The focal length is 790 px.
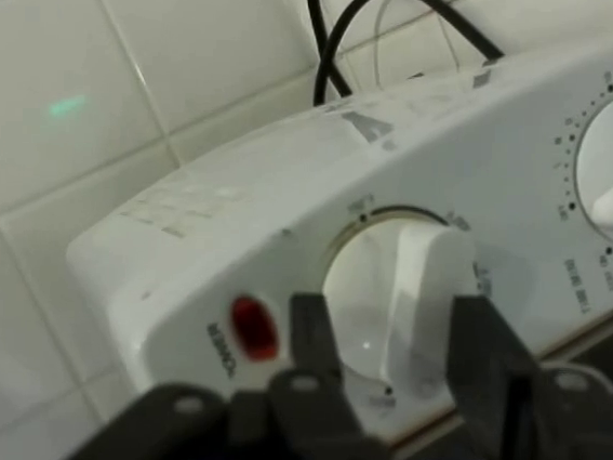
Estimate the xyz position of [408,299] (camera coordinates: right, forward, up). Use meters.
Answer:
(0.022, 0.178, -0.016)

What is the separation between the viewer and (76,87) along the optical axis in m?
0.471

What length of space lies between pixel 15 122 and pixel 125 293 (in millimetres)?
292

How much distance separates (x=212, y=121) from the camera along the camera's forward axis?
50.1 cm

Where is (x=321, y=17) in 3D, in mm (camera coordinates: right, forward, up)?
(9, 493, 130)

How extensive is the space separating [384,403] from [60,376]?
0.327 meters

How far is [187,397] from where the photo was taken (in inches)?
4.63

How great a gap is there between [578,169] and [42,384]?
1.185ft

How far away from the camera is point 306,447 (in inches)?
4.02

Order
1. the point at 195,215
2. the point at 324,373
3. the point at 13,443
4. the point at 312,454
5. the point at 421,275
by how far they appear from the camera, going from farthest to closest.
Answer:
the point at 13,443
the point at 195,215
the point at 421,275
the point at 324,373
the point at 312,454

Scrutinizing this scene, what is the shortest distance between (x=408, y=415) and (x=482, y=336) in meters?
0.049

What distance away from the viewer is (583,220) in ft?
0.675

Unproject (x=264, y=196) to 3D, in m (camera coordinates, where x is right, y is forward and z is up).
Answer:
(-0.012, 0.215, 0.009)

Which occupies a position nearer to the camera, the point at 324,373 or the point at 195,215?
the point at 324,373

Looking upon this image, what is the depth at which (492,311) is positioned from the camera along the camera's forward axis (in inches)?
6.23

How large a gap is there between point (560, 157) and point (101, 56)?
0.343m

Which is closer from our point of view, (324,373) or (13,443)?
(324,373)

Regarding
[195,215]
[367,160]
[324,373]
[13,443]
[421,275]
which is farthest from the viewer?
[13,443]

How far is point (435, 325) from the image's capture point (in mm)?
181

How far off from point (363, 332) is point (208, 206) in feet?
0.290

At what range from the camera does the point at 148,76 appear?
487 millimetres

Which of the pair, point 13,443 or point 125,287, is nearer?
point 125,287

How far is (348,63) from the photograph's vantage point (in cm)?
49.0
